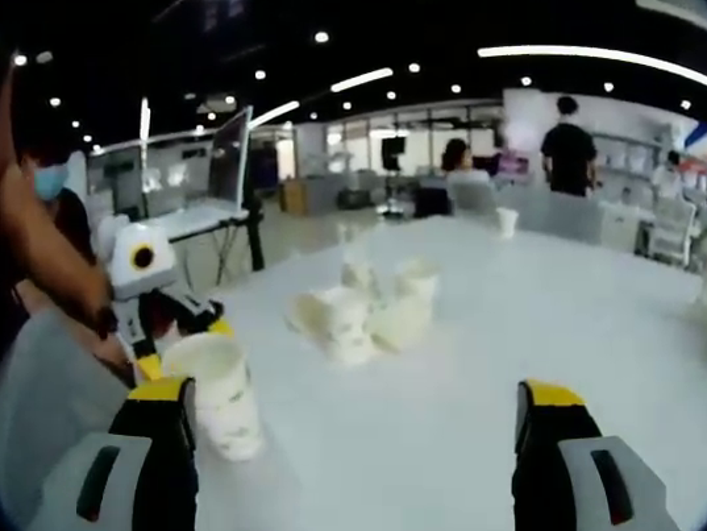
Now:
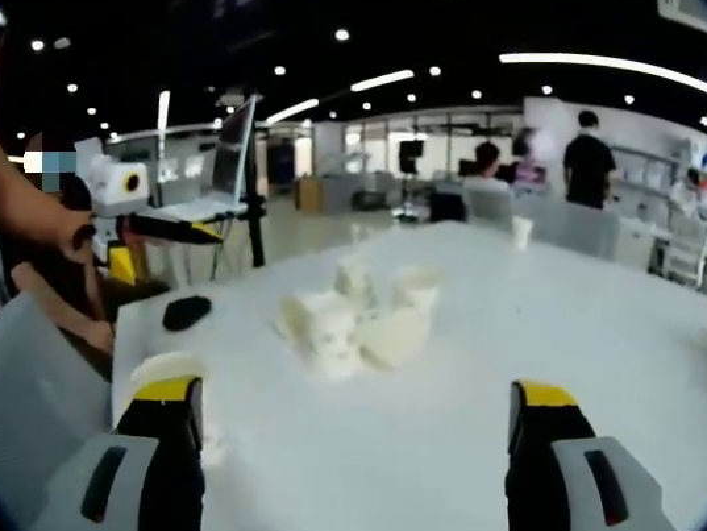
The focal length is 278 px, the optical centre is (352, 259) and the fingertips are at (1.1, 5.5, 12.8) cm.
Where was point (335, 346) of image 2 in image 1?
[352, 334]
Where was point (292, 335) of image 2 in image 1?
[308, 328]
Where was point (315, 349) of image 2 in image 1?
[334, 338]
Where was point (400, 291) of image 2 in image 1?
[403, 283]
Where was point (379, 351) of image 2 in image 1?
[389, 337]
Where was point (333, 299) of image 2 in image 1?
[344, 293]
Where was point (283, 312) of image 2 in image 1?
[298, 308]
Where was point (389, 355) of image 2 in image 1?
[397, 341]
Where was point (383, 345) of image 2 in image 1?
[392, 333]
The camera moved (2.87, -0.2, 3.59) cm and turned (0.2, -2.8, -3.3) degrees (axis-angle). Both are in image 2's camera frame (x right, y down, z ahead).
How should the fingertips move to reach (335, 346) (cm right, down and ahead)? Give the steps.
Match in image 1: (352, 334)
Lens distortion: small
Without the rotation = (352, 334) rotated by (-0.2, 2.8, 3.3) degrees = (361, 335)
Parallax in x = 361 - 335 = 26 px
Pixels from centre = 361 - 352 = 9 px
Depth = (focal length * move right - pixels from centre * move ahead) / parallax = (278 * 2.87 - 9 * 3.59) / 26 = (797.86 - 32.31) / 26 = 765.55 / 26 = 29.4 cm
Right of the camera: about -1.9 cm
Down from the camera: about 9.5 cm
Offset = (right, down, depth) - fingertips = (-1.9, 9.5, 29.4) - (1.1, 5.5, 12.8) = (-3.0, 4.0, 16.6) cm
Between the fingers? no
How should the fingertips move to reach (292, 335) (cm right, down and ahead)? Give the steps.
Match in image 1: (308, 328)
Lens distortion: small
Without the rotation = (308, 328) rotated by (-0.2, 2.8, 3.3) degrees = (318, 326)
Parallax in x = 318 - 292 = 26 px
Pixels from centre = 318 - 352 = -34 px
Depth = (focal length * move right - pixels from centre * move ahead) / parallax = (278 * 2.87 - (-34) * 3.59) / 26 = (797.86 - (-122.06)) / 26 = 919.92 / 26 = 35.4 cm
Right of the camera: about -8.0 cm
Down from the camera: about 10.0 cm
Offset = (right, down, depth) - fingertips = (-8.0, 10.0, 35.4) - (1.1, 5.5, 12.8) = (-9.1, 4.5, 22.6) cm
Between the fingers? no
